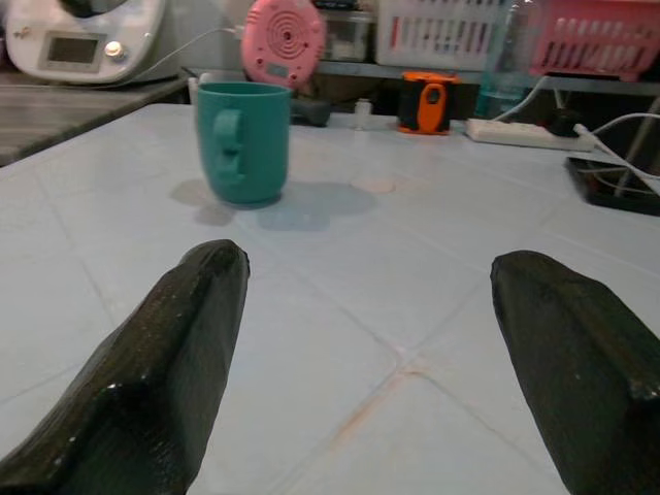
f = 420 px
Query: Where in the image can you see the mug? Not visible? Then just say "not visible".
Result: 243,139
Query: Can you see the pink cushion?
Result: no
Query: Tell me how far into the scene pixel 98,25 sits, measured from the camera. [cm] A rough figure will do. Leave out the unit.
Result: 82
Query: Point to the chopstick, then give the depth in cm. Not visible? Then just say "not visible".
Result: not visible
